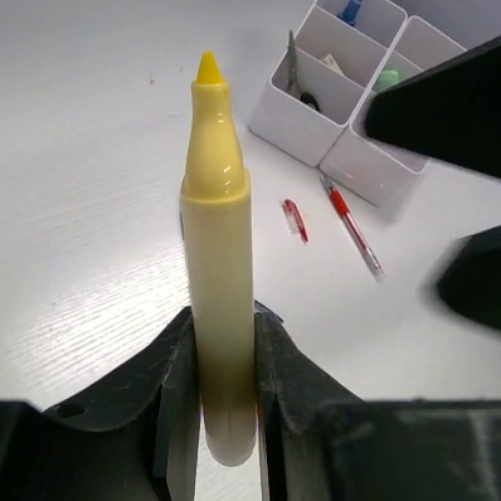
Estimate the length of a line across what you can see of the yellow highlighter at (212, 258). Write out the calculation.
Real size ≈ 1.3 cm
Edge pixels: (187, 259), (251, 257)
Size in the image = √((251 − 187)² + (259 − 257)²) = 64 px
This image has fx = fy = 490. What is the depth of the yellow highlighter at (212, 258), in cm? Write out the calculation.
Depth = focal length × real size ÷ size in the image = 490 × 1.3 ÷ 64 = 10.0 cm
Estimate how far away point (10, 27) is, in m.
0.51
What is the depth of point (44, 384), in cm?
36.3
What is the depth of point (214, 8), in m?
0.64
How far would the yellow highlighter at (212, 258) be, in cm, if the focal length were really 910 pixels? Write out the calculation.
Depth = focal length × real size ÷ size in the image = 910 × 1.3 ÷ 64 = 18.5 cm
